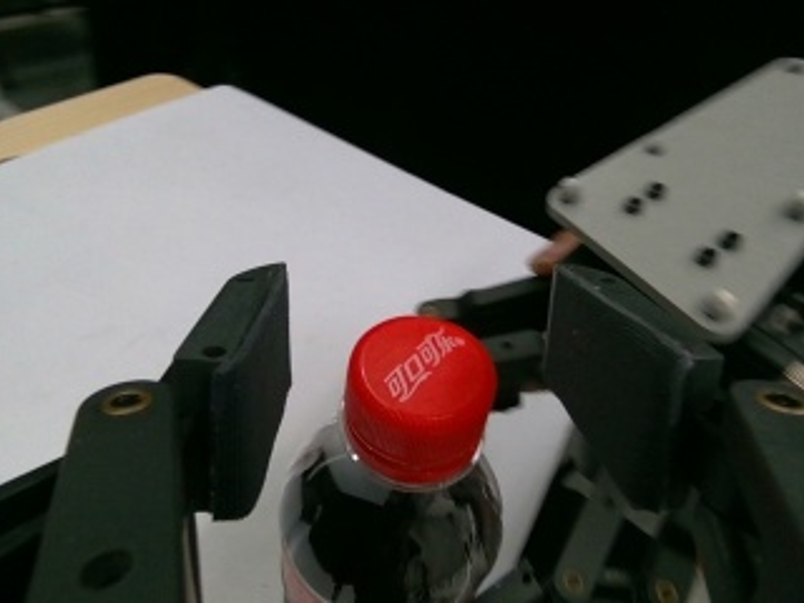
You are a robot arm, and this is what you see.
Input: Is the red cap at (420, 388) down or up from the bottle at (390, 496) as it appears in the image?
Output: up
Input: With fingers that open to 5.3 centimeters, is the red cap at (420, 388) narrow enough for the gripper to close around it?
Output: yes
